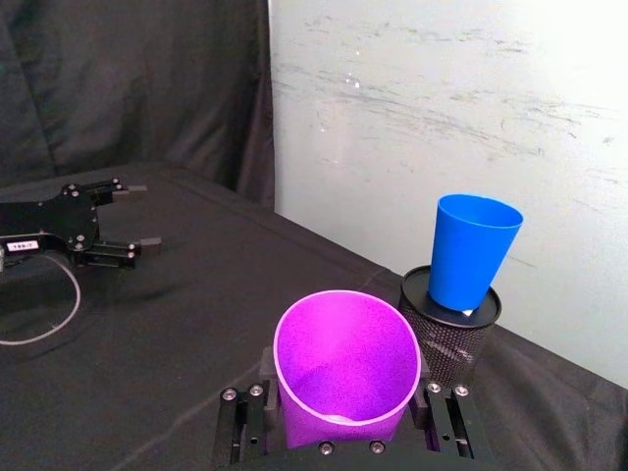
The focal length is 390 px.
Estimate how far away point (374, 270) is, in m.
0.530
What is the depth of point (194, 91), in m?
0.816
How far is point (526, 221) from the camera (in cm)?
64.3
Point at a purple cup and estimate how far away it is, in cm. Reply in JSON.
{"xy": [349, 339], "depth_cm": 16.8}
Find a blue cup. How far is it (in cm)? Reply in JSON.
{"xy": [476, 226], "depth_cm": 27.2}
